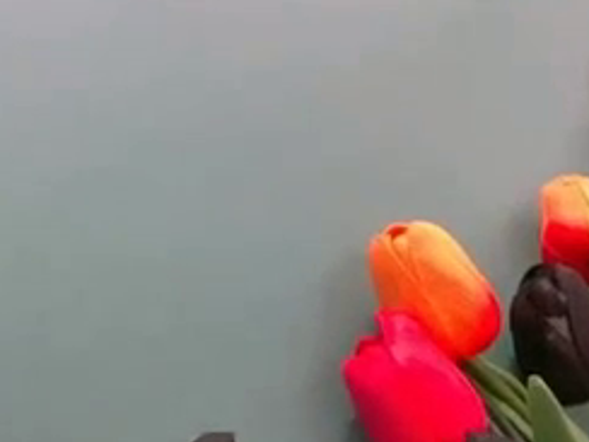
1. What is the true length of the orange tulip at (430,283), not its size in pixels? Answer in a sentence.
From one end to the other, the orange tulip at (430,283) is roughly 4cm.
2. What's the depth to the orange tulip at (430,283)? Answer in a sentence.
The scene depth at the orange tulip at (430,283) is 22cm.
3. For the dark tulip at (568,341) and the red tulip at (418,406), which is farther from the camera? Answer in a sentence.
Out of the dark tulip at (568,341) and the red tulip at (418,406), the one further from the camera is the dark tulip.
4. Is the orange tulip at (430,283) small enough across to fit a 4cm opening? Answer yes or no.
Yes.
